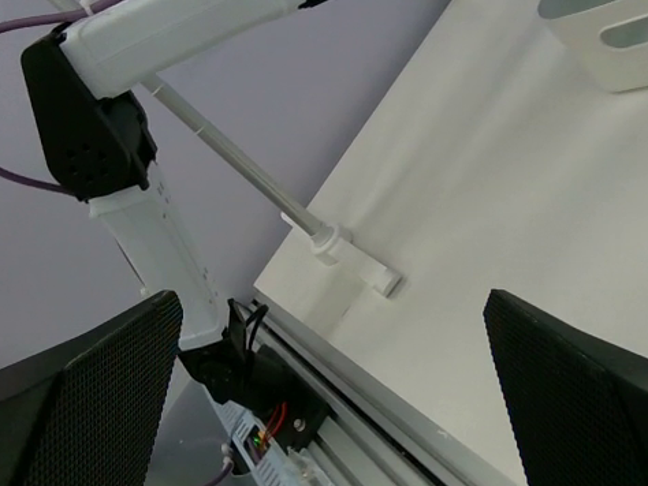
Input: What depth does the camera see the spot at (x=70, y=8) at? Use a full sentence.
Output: The spot at (x=70, y=8) lies at roughly 55.3cm from the camera.
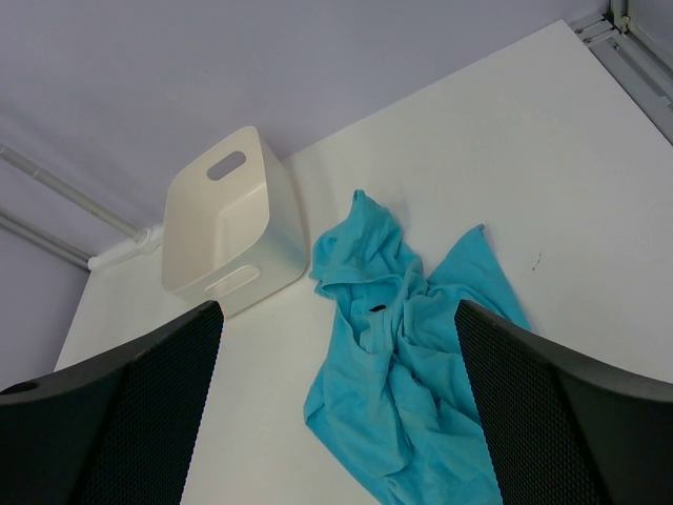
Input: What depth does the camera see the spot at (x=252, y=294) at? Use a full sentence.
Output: The spot at (x=252, y=294) lies at roughly 61.1cm from the camera.
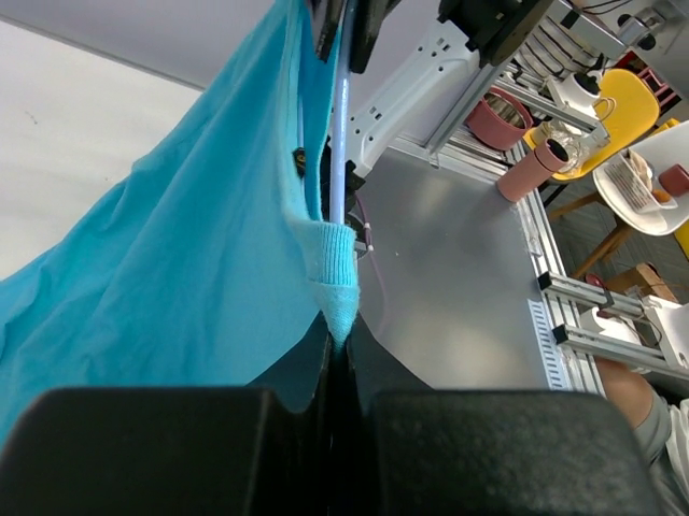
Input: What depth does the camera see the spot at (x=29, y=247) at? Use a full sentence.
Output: The spot at (x=29, y=247) lies at roughly 45.7cm from the camera.
